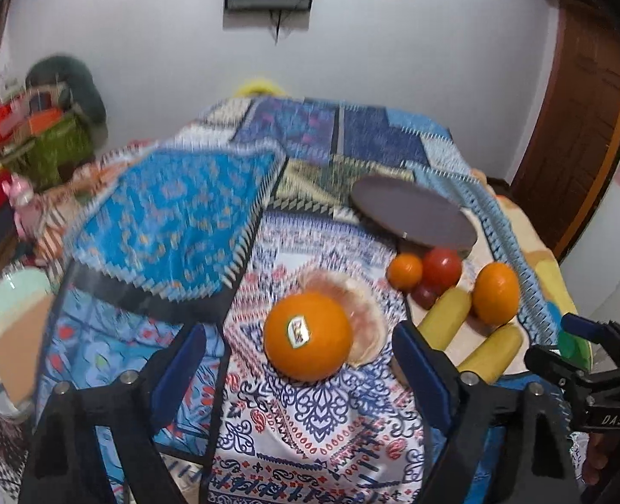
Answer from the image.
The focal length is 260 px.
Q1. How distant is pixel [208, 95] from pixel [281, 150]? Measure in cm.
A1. As the crow flies, pixel [281, 150] to pixel [208, 95] is 104.4 cm.

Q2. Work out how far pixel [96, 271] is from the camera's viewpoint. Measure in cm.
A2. Pixel [96, 271] is at a depth of 20.2 cm.

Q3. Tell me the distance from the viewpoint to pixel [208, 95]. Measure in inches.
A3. The z-distance from the camera to pixel [208, 95] is 43.4 in.

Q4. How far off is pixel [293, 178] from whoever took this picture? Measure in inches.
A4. The camera is separated from pixel [293, 178] by 15.2 in.

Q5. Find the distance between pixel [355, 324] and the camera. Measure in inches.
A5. Pixel [355, 324] lies at roughly 8.4 in from the camera.

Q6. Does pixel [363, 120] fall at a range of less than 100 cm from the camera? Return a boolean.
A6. true

